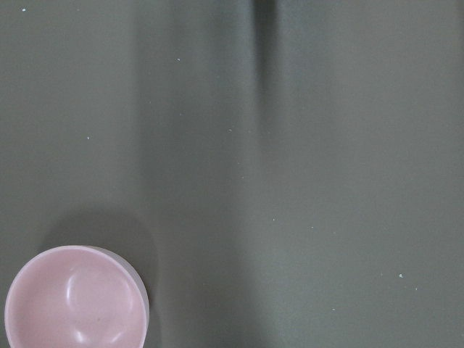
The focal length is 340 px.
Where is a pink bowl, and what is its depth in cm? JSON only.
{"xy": [77, 296], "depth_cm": 34.6}
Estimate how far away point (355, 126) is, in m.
0.33
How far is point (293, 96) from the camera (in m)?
0.34
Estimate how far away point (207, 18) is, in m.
0.34
